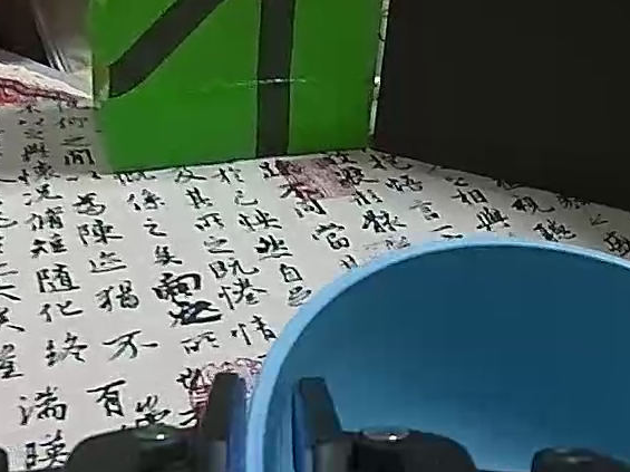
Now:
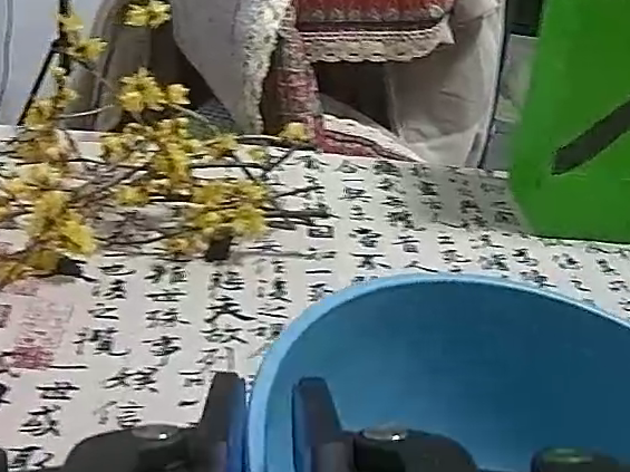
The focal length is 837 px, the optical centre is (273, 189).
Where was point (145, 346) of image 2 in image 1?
out of view
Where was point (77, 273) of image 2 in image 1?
out of view
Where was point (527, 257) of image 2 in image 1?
[93, 204]
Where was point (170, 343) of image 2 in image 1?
out of view
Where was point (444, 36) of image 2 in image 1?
out of view
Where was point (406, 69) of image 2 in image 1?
out of view
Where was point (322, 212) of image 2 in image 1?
out of view
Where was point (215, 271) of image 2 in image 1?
out of view
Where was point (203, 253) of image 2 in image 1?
out of view
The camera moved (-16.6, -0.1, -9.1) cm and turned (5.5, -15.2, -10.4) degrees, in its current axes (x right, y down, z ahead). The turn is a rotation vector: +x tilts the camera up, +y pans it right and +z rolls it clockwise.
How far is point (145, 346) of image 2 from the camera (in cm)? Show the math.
In image 1: out of view, so can't triangulate
Depth by eye ≈ 46.4 cm
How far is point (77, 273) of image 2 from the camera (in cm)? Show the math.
In image 1: out of view, so can't triangulate
Depth by eye ≈ 52.0 cm
